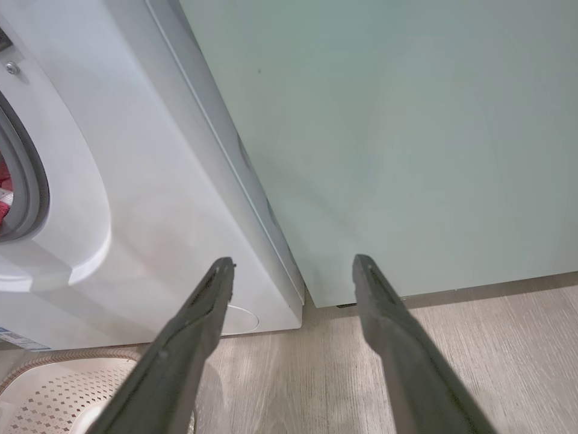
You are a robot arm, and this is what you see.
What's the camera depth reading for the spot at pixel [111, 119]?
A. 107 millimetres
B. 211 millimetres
B
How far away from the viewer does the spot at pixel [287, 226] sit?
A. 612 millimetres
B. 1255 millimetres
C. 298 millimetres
C
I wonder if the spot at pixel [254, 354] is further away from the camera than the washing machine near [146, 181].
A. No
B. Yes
B
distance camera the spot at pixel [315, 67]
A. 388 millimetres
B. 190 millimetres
B
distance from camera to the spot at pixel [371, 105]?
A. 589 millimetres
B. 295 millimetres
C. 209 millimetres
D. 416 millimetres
C
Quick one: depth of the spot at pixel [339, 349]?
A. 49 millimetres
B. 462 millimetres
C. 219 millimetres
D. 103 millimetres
B
